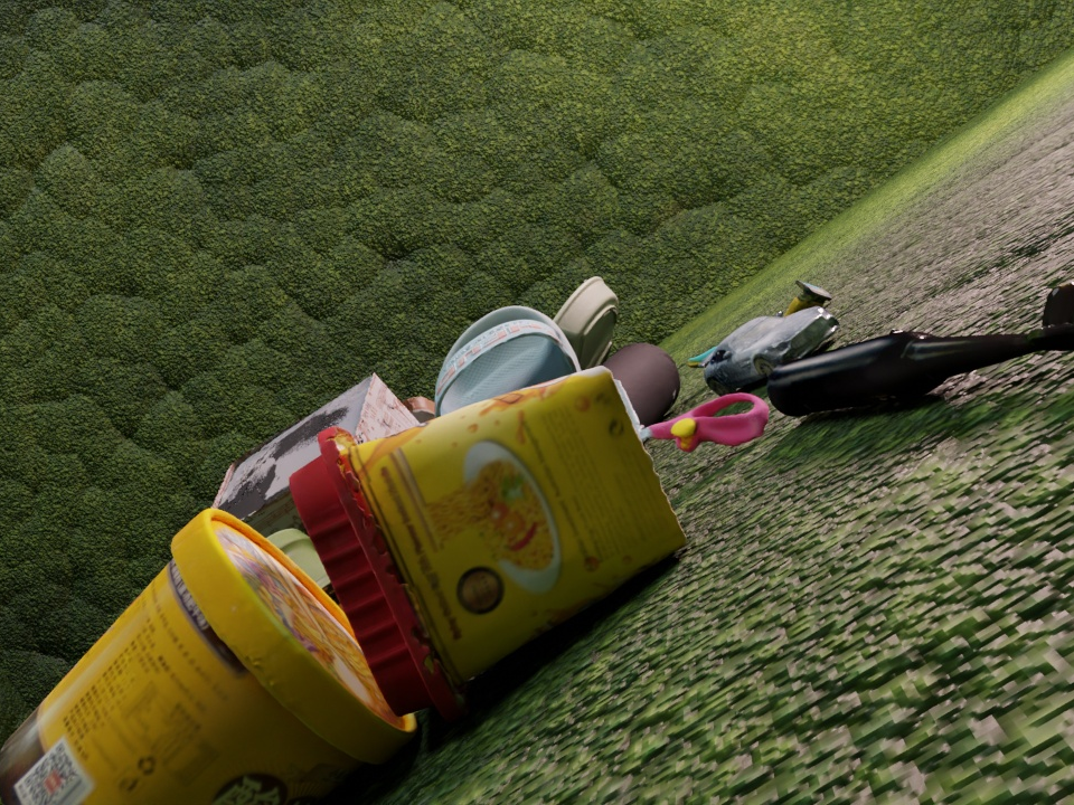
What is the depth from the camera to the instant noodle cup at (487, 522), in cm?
40.7
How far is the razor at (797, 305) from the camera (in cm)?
85.1
